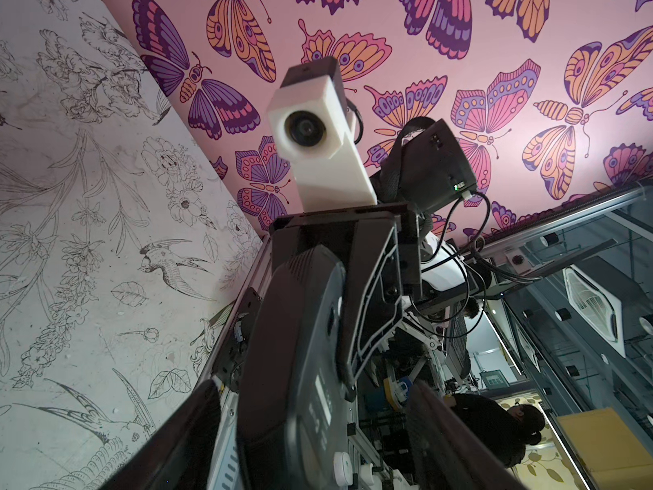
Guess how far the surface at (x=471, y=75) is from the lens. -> About 57.2 centimeters
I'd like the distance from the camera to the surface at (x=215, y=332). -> About 47.6 centimeters
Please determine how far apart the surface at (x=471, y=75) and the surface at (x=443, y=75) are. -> About 5.5 centimeters
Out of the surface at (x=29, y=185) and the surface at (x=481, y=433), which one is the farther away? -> The surface at (x=481, y=433)
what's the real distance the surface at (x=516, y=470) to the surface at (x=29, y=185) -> About 160.6 centimeters
